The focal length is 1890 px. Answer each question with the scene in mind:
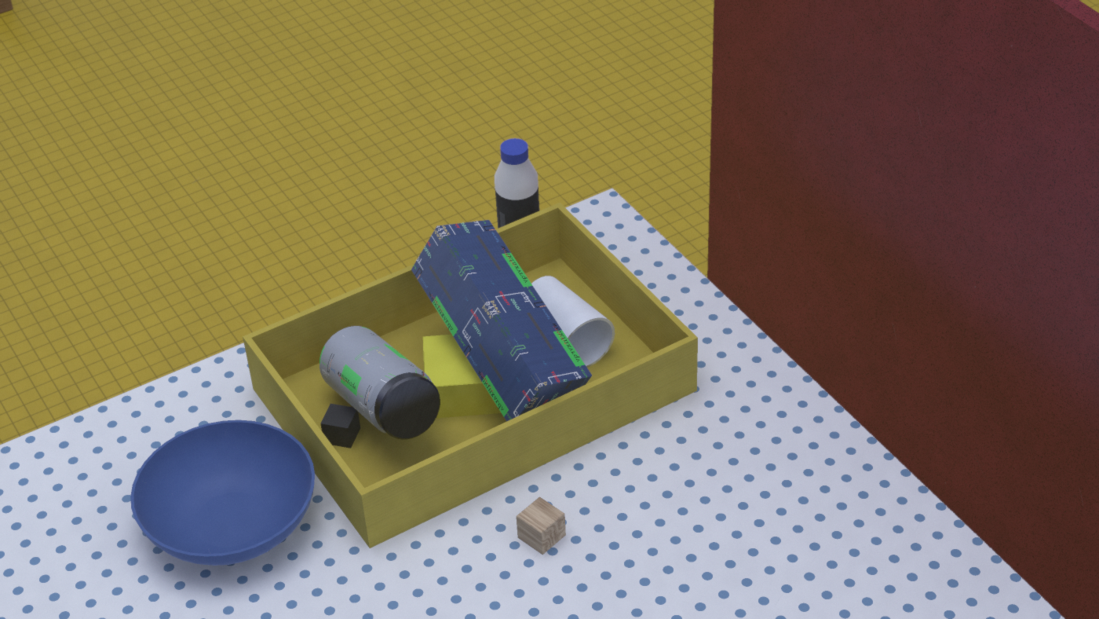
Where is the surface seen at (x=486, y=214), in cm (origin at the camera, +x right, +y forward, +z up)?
(-10.7, 320.2, 16.0)

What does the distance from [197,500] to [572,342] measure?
423 millimetres

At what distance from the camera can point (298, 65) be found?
11.648 feet

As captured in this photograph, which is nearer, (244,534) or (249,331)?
(244,534)

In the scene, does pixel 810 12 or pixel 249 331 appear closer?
pixel 810 12

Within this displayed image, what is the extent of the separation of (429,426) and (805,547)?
37.9cm

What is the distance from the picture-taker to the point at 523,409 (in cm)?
183.5

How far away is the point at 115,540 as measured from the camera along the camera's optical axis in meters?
1.822

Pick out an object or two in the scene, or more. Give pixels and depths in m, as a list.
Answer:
- cube (341,425): 1.881 m

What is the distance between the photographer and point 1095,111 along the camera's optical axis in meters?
1.635

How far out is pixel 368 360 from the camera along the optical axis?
1852 mm

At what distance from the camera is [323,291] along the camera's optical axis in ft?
10.085

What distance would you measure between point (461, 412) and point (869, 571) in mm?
441

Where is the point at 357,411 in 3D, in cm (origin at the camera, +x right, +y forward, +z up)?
(-19.3, 189.9, -10.2)

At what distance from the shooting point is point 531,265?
208.2cm

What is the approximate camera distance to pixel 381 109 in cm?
343.7

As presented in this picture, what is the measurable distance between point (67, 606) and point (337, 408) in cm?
32.5

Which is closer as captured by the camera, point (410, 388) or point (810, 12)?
point (410, 388)
